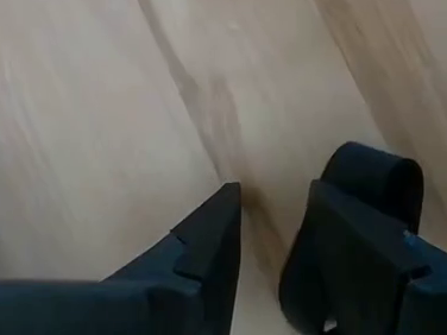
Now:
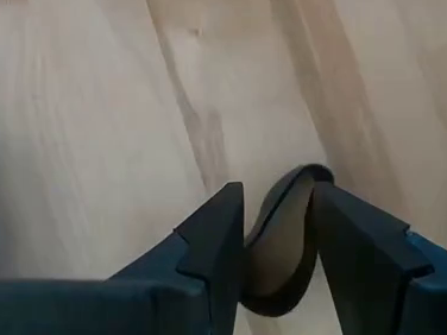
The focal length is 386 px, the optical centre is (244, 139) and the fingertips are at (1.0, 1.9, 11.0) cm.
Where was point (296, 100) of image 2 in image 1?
[326, 43]
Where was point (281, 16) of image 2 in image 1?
out of view
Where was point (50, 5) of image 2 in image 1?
out of view
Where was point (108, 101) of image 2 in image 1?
[80, 80]
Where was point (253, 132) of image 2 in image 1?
[272, 93]
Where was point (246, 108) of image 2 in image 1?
[259, 62]
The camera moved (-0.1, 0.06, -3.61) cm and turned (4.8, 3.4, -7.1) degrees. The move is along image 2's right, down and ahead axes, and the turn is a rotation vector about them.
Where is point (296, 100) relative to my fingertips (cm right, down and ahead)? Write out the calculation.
In image 1: (326, 43)
Lens distortion: small
Corrected for the turn = (326, 43) rotated by (-4.8, -3.4, 7.1) degrees = (310, 87)
Disparity in x = 310 − 296 = 14 px
Pixels from centre = 310 − 244 = 66 px
Depth = (focal length × move right − pixels from centre × move ahead) / disparity = (386 × (-0.1) − 66 × (-3.61)) / 14 = (-38.6 − (-238.26)) / 14 = 199.66 / 14 = 14.3 cm
Right of the camera = (x − centre x) × depth / focal length = (296 − 244) × 14.3 / 386 = 1.9 cm
Down from the camera = (y − centre y) × depth / focal length = (100 − 139) × 14.3 / 386 = -1.4 cm
Offset = (right, down, depth) − fingertips = (1.9, -1.4, 14.3) − (1.0, 1.9, 11.0) = (0.9, -3.3, 3.3) cm
Between the fingers? no
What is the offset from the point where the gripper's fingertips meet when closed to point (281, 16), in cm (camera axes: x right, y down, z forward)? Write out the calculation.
In image 1: out of view, so can't triangulate
Estimated depth ≈ 15.5 cm
Right of the camera = (x − centre x) × depth / focal length = (281 − 244) × 15.5 / 386 = 1.5 cm
Down from the camera = (y − centre y) × depth / focal length = (16 − 139) × 15.5 / 386 = -4.9 cm
Offset = (right, down, depth) − fingertips = (1.5, -4.9, 15.5) − (1.0, 1.9, 11.0) = (0.5, -6.8, 4.5) cm
Between the fingers? no
